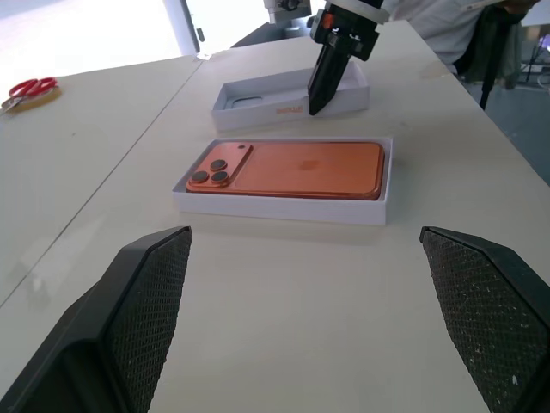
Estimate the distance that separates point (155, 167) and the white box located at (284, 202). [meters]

Somewhere around 0.188m.

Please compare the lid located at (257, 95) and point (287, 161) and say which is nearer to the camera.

Point (287, 161) is nearer.

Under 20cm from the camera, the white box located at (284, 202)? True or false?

False.

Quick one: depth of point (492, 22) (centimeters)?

It's 92.5cm away.

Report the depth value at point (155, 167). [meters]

0.372m or so.

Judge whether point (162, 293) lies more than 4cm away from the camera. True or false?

True.

